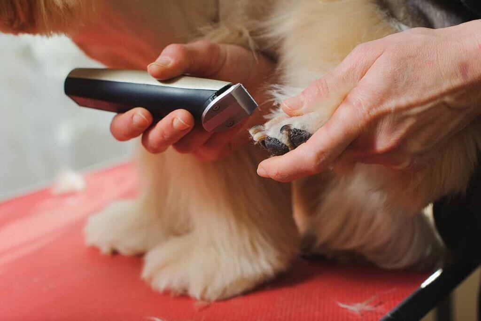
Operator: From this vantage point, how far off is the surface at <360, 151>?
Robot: About 47.4cm.
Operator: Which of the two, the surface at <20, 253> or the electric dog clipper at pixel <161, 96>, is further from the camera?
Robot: The surface at <20, 253>.
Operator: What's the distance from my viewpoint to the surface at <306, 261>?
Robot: About 64.9cm.
